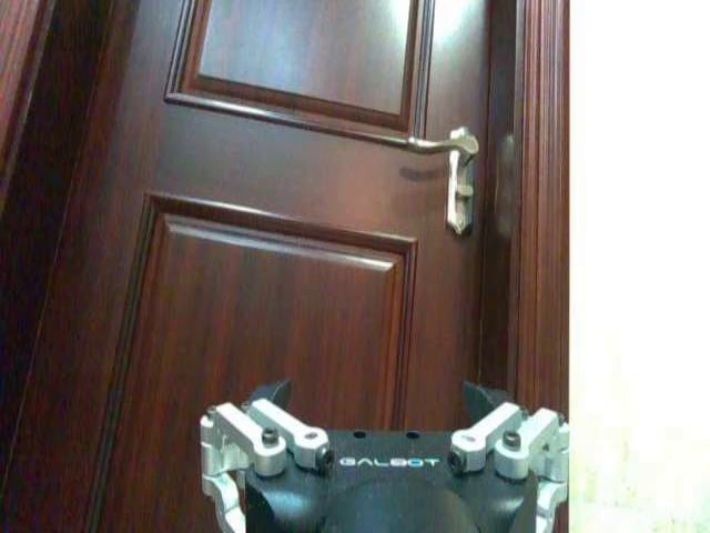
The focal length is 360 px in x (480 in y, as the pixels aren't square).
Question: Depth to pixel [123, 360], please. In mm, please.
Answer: 545mm

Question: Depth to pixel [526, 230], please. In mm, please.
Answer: 517mm

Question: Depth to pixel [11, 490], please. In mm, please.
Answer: 503mm

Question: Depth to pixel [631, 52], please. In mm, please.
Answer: 592mm

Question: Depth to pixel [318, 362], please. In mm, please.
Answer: 574mm

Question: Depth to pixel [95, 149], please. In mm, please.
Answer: 583mm

